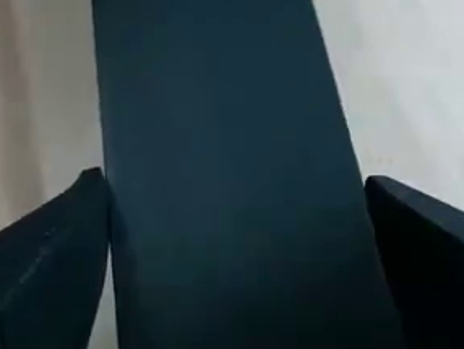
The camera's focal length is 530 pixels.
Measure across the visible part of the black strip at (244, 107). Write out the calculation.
Physical size ≈ 4.7 cm
Edges: (102, 119), (338, 100)
Size in the image = √((338 − 102)² + (119 − 100)²) = 237 px
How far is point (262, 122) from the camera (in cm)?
10.1
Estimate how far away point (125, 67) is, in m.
0.110
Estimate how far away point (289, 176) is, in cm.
9.6
